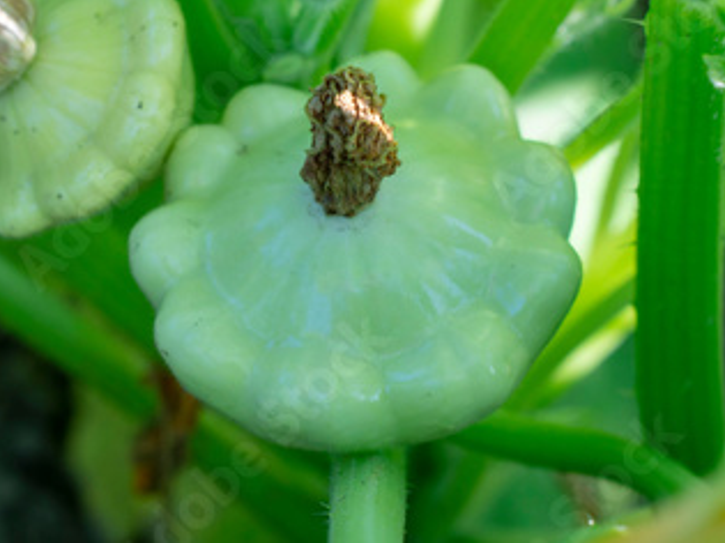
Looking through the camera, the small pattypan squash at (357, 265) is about 34.8 cm away.
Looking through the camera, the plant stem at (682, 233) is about 36.6 cm away.
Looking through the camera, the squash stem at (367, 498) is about 34.2 cm away.
